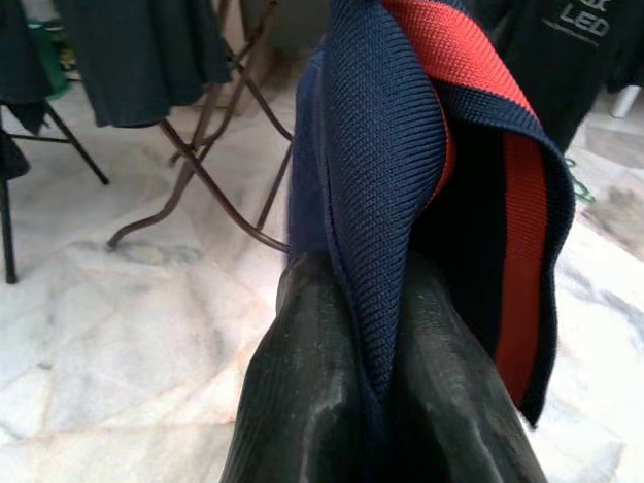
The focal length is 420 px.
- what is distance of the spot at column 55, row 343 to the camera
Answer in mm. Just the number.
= 856
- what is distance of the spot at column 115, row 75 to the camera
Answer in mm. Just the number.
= 449
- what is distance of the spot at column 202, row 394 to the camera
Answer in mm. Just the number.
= 784
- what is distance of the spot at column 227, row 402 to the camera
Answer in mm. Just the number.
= 775
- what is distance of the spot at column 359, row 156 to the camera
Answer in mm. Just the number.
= 67
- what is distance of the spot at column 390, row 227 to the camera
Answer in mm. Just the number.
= 64
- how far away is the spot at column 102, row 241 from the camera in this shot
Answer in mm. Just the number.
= 1055
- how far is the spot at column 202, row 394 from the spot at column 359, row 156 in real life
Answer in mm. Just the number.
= 812
